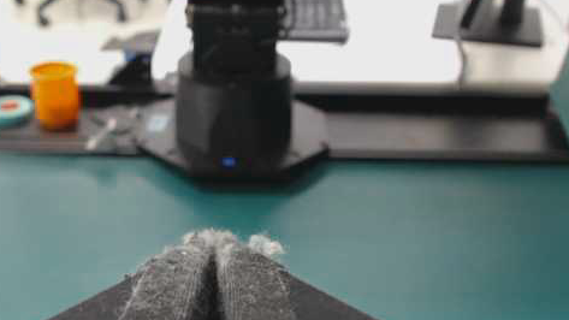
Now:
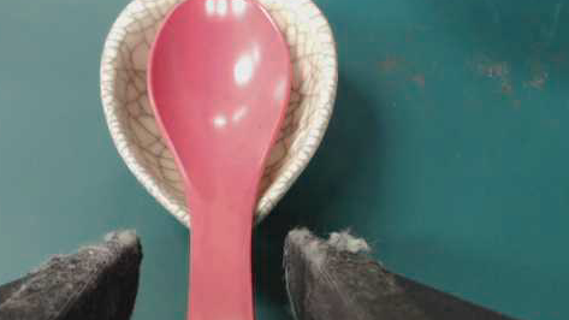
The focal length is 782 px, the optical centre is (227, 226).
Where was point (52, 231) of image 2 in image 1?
out of view
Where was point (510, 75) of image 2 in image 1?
out of view
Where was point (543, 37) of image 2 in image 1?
out of view
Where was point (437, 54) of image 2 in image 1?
out of view
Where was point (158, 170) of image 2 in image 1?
out of view
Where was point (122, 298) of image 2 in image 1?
on the gripper
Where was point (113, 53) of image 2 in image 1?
out of view
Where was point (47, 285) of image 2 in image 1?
on the gripper
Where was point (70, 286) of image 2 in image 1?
on the gripper
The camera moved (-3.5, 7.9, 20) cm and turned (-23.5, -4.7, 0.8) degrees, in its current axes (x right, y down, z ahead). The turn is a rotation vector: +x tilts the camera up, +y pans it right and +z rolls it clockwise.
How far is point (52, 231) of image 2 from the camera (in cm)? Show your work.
Match in image 1: out of view, so can't triangulate
Estimated depth ≈ 20.3 cm
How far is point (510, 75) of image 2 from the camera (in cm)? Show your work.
Match in image 1: out of view, so can't triangulate
Estimated depth ≈ 22.9 cm
